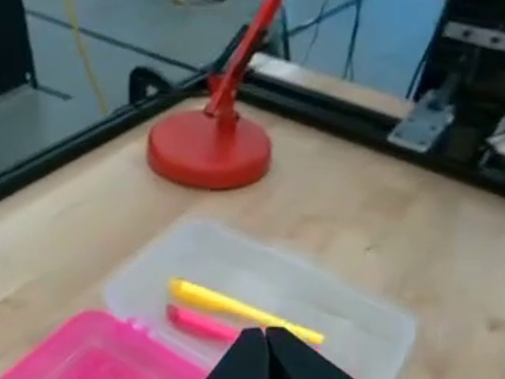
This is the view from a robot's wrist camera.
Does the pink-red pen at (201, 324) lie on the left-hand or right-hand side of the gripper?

Left

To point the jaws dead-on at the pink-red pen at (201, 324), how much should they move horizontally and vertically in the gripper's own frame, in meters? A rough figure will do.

Left by 0.02 m, down by 0.13 m

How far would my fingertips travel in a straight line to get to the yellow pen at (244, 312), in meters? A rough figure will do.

0.30 m

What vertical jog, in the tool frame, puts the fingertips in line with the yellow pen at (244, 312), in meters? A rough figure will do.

Down by 0.13 m

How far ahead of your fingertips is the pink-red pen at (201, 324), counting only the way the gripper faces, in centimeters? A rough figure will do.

26 cm

